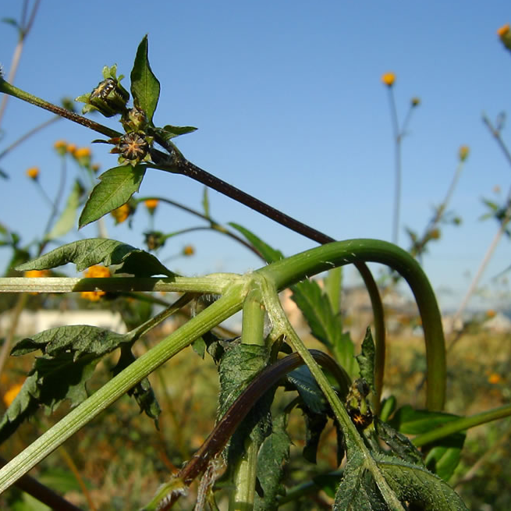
The green plant stem @ (x=397, y=264) lies at a distance from the green leaf @ (x=101, y=256) of about 6.7 centimetres.
The scene depth at the green leaf @ (x=101, y=256) is 18.7 centimetres.
The camera sees point (x=52, y=387) at a depth of 20.0 centimetres.
The depth of the green plant stem @ (x=397, y=264) is 20.2 centimetres.
Relative to the camera, point (x=434, y=405) sits at a depth of 23.4 centimetres.
